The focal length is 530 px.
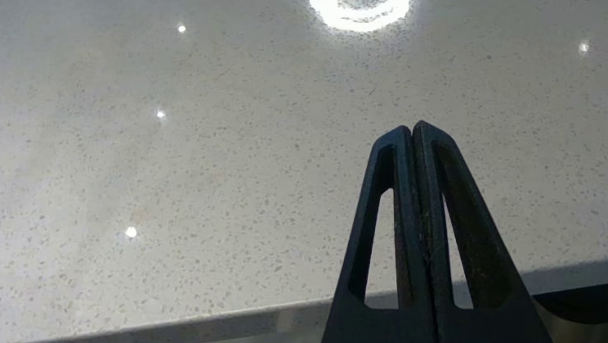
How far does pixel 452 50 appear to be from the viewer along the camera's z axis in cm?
49.2

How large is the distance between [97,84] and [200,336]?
30.6 cm

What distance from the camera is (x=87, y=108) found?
534mm

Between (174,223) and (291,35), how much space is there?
0.242 meters

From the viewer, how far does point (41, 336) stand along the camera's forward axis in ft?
1.237

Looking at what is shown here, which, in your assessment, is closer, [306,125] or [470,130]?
[470,130]

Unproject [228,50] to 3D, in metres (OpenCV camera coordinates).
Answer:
(-0.077, -0.125, 0.558)

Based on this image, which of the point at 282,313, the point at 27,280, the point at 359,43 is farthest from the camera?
the point at 359,43

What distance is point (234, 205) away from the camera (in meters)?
0.418

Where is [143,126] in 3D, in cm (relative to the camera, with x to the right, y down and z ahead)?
(-14.5, -4.1, 50.2)

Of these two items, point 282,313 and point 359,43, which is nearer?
point 282,313

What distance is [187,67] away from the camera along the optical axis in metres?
0.551

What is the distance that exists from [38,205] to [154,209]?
10.3 centimetres

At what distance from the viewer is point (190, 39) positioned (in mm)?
582

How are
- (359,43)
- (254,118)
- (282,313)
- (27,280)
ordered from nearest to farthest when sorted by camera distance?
(282,313), (27,280), (254,118), (359,43)

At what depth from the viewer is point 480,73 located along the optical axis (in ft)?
1.520

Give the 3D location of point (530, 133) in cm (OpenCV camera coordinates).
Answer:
(18.2, -3.0, 40.5)

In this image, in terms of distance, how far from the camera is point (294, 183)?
41.9cm

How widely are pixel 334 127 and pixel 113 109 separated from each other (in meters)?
0.221

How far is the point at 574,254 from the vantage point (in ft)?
1.086

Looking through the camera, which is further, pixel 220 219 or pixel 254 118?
pixel 254 118

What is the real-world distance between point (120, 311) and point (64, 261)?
0.072m

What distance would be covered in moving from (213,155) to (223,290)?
131 millimetres
